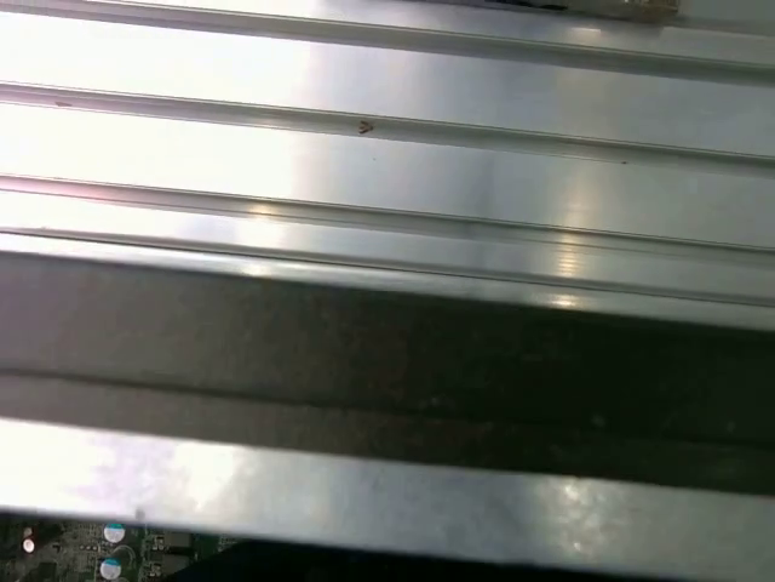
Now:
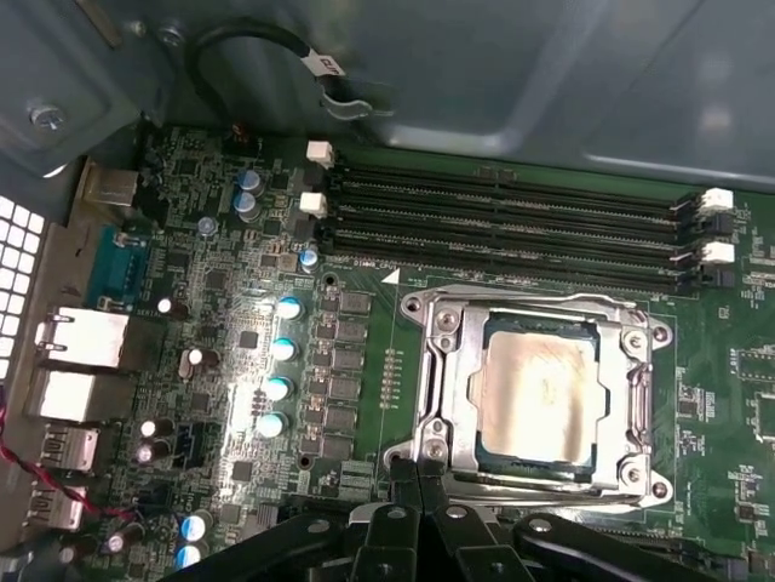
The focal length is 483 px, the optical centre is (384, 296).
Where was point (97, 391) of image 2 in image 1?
out of view
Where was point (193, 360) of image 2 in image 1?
[25, 550]
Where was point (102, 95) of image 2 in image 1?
out of view
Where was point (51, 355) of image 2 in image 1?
out of view
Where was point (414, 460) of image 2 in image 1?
out of view
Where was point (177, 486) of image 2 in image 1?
out of view
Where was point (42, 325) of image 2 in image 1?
out of view
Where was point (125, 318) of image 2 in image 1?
out of view
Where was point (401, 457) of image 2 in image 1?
out of view
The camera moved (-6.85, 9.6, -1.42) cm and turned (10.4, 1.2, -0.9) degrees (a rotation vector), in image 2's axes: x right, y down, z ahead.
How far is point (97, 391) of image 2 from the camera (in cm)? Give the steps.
In image 1: out of view, so can't triangulate
Estimated depth ≈ 14.8 cm
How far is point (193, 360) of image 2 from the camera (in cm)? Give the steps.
In image 1: (25, 550)
Lens distortion: small
Corrected for the turn = (25, 550) rotated by (-10.4, -1.2, 0.9) degrees = (-43, 674)
Shift in y = 674 − 360 = 314 px
Pixels from centre = 674 − 296 = 378 px
Depth = (focal length × move down − pixels from centre × move ahead) ÷ shift = (483 × 9.6 − 378 × (-1.42)) ÷ 314 = (4636.8 − (-536.76)) ÷ 314 = 5173.56 ÷ 314 = 16.5 cm
